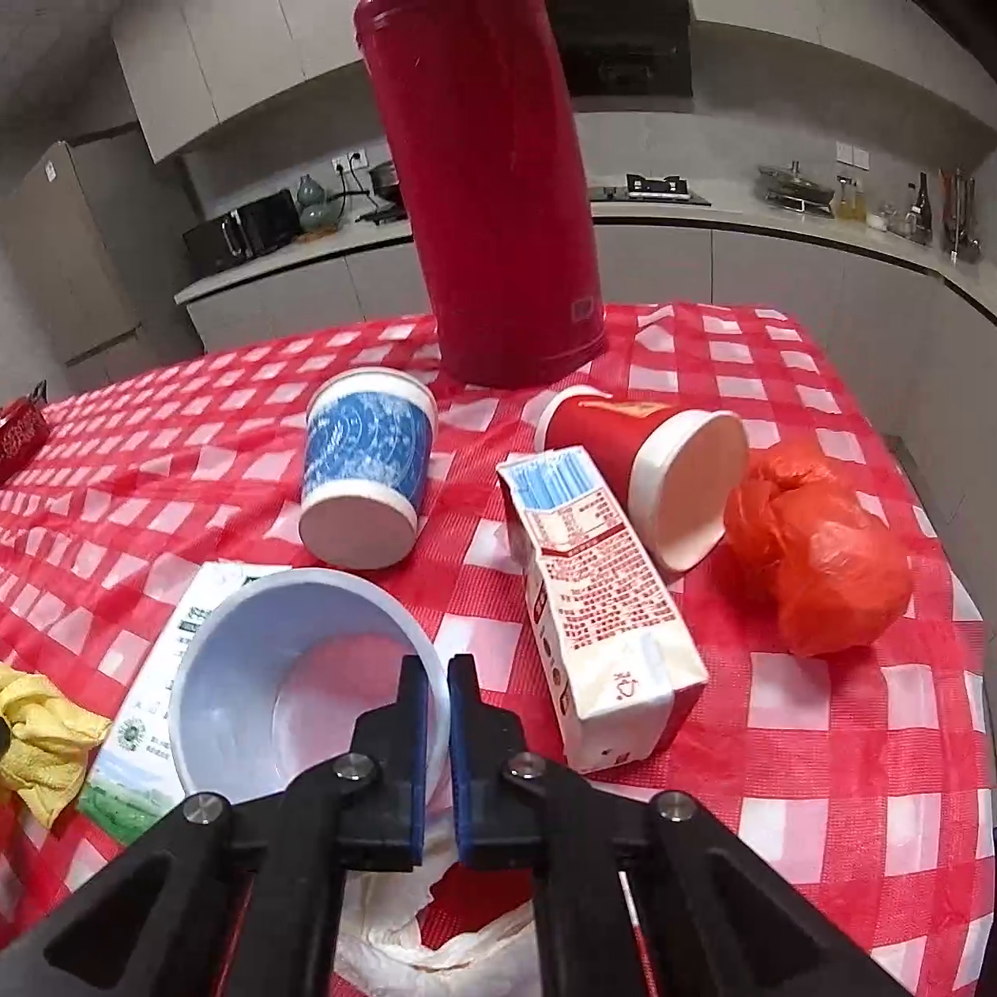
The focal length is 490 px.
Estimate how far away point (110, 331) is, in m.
1.718
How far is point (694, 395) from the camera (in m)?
0.271
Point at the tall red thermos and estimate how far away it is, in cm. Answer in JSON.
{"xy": [490, 198], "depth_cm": 23.0}
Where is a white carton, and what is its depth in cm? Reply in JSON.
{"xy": [593, 577], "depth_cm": 13.9}
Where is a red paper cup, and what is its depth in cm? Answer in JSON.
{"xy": [648, 459], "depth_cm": 15.4}
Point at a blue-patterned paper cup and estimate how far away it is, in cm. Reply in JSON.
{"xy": [368, 467], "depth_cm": 20.2}
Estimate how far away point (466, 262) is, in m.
0.269
